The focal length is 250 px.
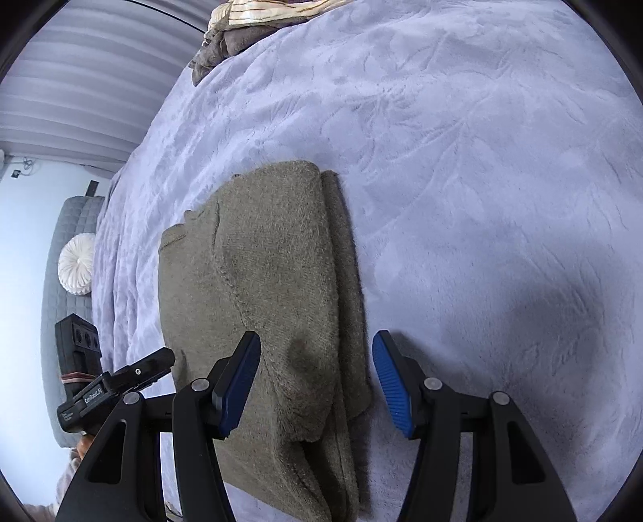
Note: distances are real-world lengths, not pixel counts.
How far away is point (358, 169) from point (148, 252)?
0.460m

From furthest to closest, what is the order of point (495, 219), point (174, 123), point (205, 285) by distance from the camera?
1. point (174, 123)
2. point (205, 285)
3. point (495, 219)

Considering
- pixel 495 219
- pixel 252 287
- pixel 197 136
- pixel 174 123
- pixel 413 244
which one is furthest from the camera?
pixel 174 123

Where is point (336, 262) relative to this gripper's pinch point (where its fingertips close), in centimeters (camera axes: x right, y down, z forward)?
(1.0, -4.2, 0.9)

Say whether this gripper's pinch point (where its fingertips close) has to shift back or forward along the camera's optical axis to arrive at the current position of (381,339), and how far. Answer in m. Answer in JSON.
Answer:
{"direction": "back", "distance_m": 0.025}

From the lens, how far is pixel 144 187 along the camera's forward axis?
1.957ft

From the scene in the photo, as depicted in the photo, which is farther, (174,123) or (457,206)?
(174,123)

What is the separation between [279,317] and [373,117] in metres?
0.135

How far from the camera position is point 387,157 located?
0.411ft

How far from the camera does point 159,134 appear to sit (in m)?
0.625

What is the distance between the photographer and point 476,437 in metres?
0.055

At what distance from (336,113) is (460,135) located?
89mm

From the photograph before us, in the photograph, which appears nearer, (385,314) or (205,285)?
(385,314)

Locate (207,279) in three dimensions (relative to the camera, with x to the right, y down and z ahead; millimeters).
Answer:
(-90, 6, 190)

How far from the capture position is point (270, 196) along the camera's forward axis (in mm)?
152

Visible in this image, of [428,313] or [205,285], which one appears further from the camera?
[205,285]

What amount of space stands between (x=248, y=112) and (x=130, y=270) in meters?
0.586

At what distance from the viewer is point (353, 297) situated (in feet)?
0.435

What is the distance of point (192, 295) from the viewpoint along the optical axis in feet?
0.667

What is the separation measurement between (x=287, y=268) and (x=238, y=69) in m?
0.358

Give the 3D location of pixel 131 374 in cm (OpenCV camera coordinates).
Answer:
(-15.8, 8.7, 15.4)

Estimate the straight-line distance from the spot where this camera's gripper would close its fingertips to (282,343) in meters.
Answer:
0.021

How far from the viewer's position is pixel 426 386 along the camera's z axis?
2.80 inches

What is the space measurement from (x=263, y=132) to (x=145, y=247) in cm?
39.0

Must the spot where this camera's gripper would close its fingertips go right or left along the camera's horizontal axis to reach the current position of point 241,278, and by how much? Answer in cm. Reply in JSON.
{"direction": "left", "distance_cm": 5.0}

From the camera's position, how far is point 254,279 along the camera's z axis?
0.497 feet

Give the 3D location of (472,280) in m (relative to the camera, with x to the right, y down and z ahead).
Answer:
(0.070, 0.004, 0.095)
